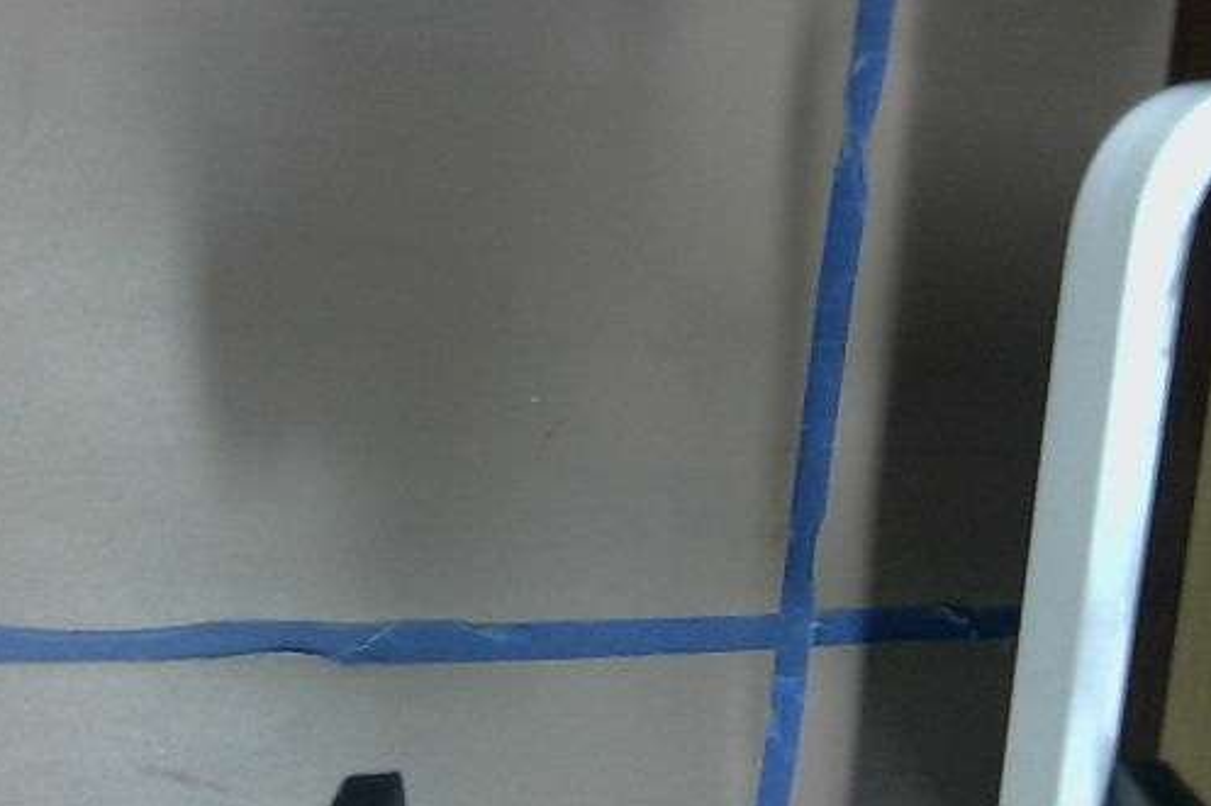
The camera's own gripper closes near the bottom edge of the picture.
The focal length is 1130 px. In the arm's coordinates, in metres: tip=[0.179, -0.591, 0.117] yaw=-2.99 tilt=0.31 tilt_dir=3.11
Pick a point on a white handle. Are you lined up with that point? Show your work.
White handle: pixel (1153, 169)
Going straight down, the gripper lands at: (553, 540)
Error right in the picture ≈ 0.069 m
Error up in the picture ≈ 0.087 m
Picture right, in the arm's axes = (cos(yaw), sin(yaw)) = (cos(-2.99), sin(-2.99)) = (-0.989, -0.151)
Picture up, in the arm's axes = (-sin(yaw), cos(yaw)) = (0.151, -0.989)
Move = error right * picture right + error up * picture up = 0.069 * (-0.989, -0.151) + 0.087 * (0.151, -0.989) = (-0.055, -0.096) m
New position = tip + move = (0.179, -0.591) + (-0.055, -0.096) = (0.124, -0.687) m
Length of the move = sqrt((-0.055)^2 + (-0.096)^2) = 0.111 m
Lined up (within 0.02 m)? 0.111 >= 0.02, so no
